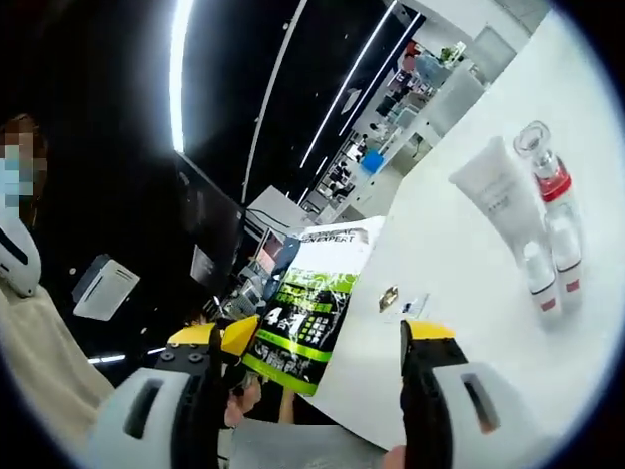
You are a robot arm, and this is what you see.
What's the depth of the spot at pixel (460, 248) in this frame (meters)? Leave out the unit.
0.334
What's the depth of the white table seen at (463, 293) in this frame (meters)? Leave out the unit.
0.259
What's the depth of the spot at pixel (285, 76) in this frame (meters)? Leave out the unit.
2.505
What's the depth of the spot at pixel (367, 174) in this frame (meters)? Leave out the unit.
2.853
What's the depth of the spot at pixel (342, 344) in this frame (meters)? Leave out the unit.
0.499
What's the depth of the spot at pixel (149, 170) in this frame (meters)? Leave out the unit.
1.728
